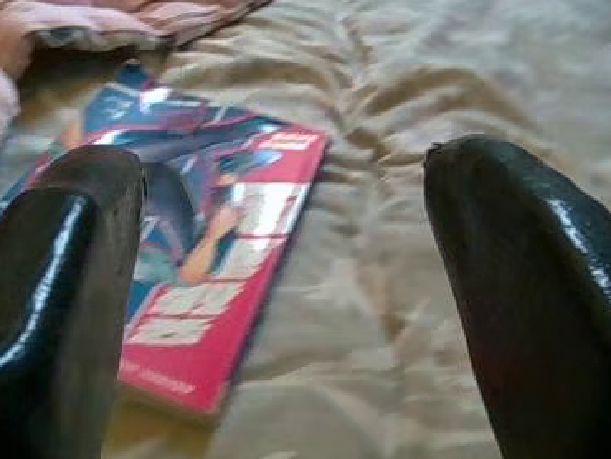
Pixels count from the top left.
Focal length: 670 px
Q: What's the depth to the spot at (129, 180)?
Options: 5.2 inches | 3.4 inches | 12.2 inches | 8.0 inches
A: 3.4 inches
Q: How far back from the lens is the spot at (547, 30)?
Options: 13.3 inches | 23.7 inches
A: 23.7 inches
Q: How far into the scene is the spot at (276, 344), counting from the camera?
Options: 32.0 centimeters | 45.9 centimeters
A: 32.0 centimeters
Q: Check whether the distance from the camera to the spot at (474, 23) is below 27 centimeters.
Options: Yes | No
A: No
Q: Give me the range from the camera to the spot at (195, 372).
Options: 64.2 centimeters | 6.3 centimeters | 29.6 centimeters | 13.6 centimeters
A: 29.6 centimeters
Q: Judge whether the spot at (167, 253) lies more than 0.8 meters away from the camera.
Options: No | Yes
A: No
